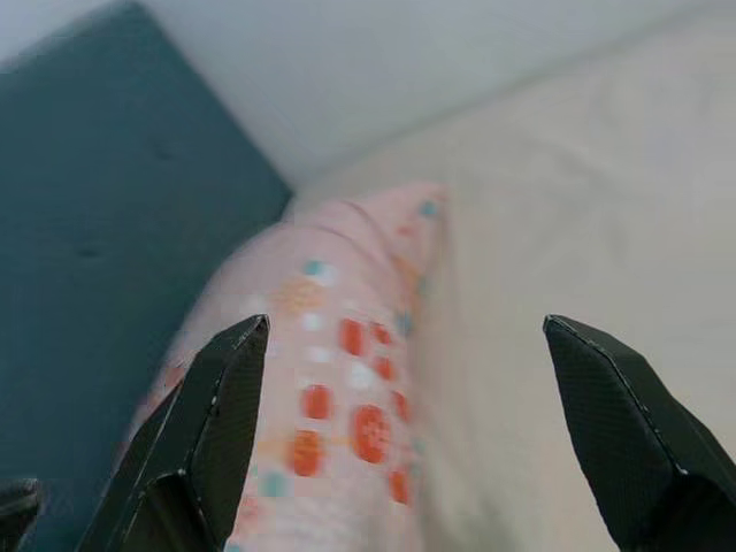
[request] Which lies at a shorter distance from the camera: the spot at pixel (262, 501) or the spot at pixel (386, 301)?
[reply] the spot at pixel (262, 501)
[request] In terms of depth, which comes first from the camera: the spot at pixel (357, 413) or the spot at pixel (305, 113)?
[reply] the spot at pixel (357, 413)
[request] What is the distance between the camera and the spot at pixel (160, 460)? Roughly is fine.
[reply] 68 mm
[request] Has the spot at pixel (266, 282) got more than 400 mm of space between it and the camera?
[reply] yes
[request] Depth estimate for the spot at pixel (184, 38), please. Roughly is fine.
[reply] 859 mm
